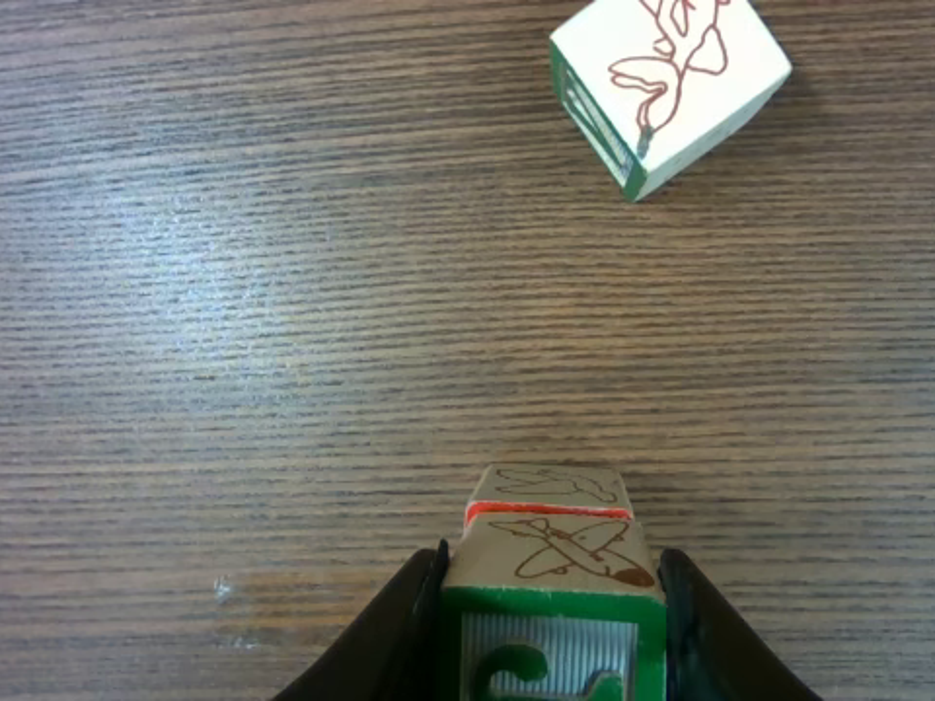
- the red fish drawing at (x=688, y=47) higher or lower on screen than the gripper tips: higher
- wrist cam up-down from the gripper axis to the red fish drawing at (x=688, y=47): up by 7.3cm
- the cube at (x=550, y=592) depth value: 8.0cm
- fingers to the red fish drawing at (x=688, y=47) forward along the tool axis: 4.6cm
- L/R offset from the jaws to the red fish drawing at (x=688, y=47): right by 2.3cm
